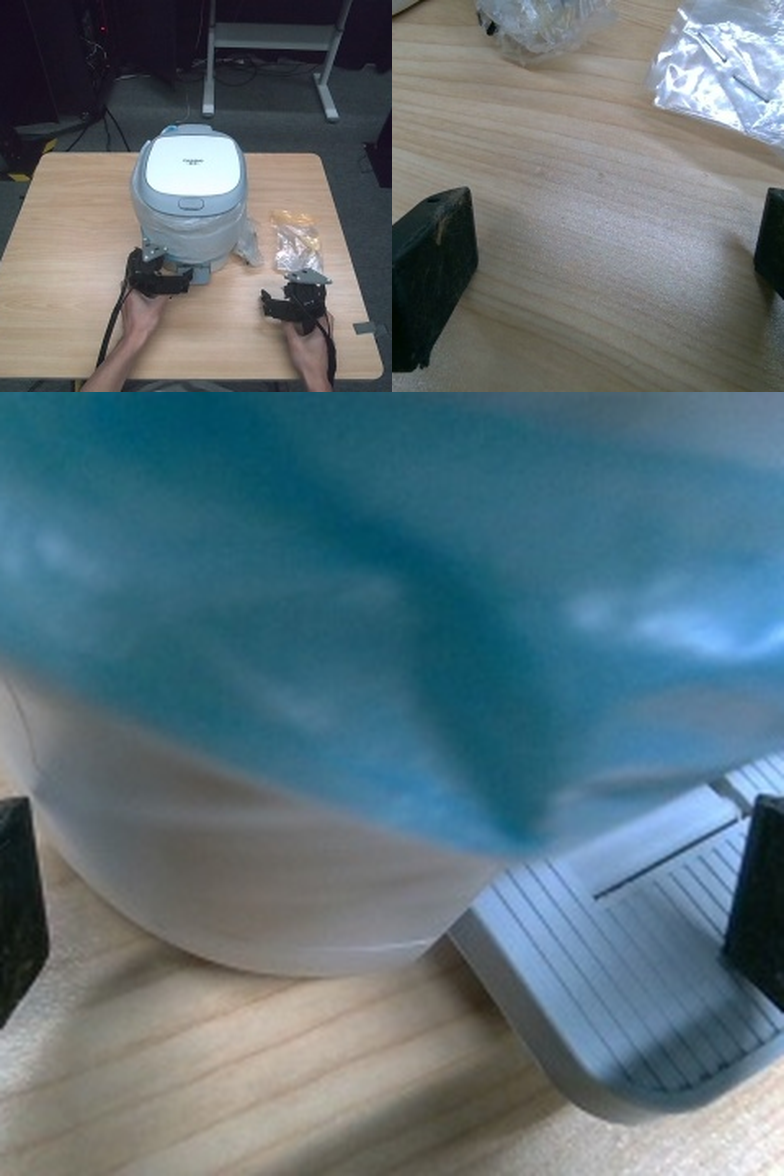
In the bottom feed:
### Give me the range from the camera to the surface at (152,1011). Report lengths in m.
About 0.104 m

### How far does the camera sit from the surface at (739,1144)? Report lengths in m.
About 0.117 m

### 0.2 m — is the surface at (429,1033) closer than that to the camera?
Yes

### Say how far the surface at (739,1144) is from the surface at (152,1011). Report lengths in m.
About 0.094 m

### Tell me how far into the scene the surface at (739,801) sits, measured from the camera. Report lengths in m.
About 0.104 m

